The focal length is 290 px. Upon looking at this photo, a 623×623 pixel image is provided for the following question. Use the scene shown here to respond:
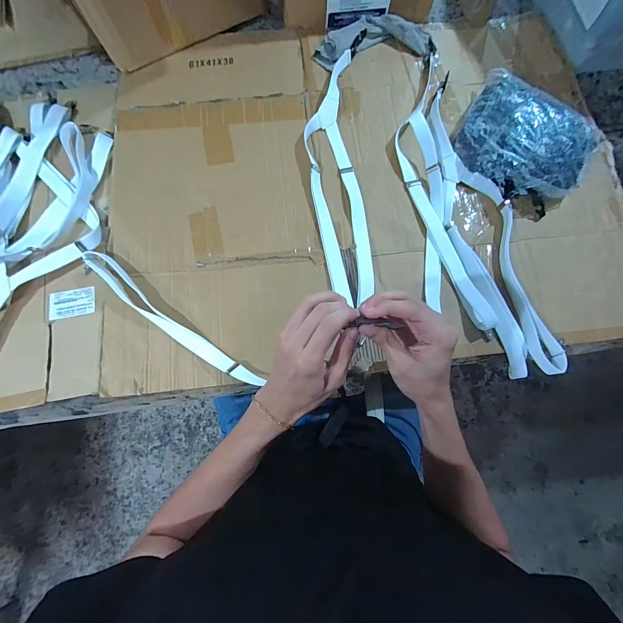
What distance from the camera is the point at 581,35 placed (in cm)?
60.7

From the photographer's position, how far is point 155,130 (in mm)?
590

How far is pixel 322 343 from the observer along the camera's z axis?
0.259 m

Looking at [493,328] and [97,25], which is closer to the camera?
[493,328]

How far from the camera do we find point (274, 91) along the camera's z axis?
62.1 centimetres

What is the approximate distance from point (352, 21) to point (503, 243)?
601 mm

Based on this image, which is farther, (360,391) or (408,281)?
(360,391)

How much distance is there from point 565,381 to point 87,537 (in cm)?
208.2

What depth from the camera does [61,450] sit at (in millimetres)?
1159

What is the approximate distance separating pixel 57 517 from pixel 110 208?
1.259 metres

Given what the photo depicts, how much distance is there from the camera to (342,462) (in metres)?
0.454

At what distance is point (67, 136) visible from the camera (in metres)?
0.582

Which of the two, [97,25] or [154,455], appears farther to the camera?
[154,455]

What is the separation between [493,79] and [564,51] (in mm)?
250

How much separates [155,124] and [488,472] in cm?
162.8

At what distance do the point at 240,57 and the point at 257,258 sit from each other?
0.485m

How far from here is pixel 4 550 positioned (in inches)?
42.10

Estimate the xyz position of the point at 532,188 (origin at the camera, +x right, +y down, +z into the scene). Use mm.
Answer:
(404, -225, 535)

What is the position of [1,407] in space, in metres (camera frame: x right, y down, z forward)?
(-0.505, 0.156, 0.476)

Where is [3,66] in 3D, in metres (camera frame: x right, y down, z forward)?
(-0.700, -0.557, 0.666)

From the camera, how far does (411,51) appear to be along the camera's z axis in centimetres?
64.3

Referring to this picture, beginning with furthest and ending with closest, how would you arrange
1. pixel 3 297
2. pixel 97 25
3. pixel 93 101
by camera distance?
pixel 93 101 > pixel 97 25 > pixel 3 297

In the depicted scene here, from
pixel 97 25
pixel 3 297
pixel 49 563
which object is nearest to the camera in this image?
pixel 3 297
